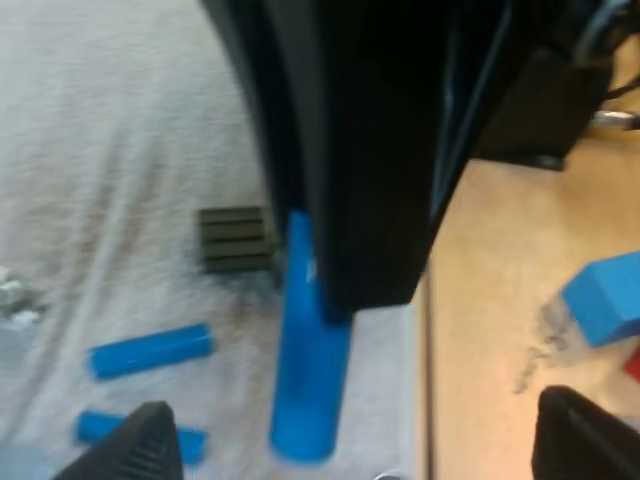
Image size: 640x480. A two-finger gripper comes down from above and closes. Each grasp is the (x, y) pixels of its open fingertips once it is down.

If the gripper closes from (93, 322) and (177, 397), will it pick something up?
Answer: Yes

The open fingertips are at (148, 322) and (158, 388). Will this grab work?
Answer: Yes

